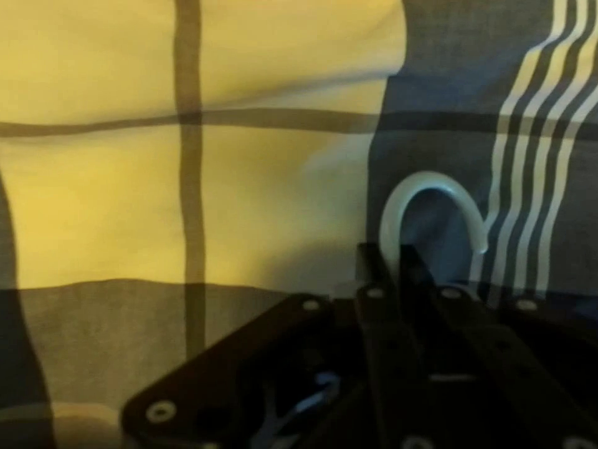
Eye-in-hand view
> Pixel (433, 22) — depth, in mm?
172 millimeters
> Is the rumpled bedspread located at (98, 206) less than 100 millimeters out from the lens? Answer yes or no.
no
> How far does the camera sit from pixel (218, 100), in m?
0.172 meters
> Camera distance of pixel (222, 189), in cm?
19.7 centimeters
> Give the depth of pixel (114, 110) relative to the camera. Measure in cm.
17.6 centimeters
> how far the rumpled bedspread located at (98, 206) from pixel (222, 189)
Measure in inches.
2.1 inches
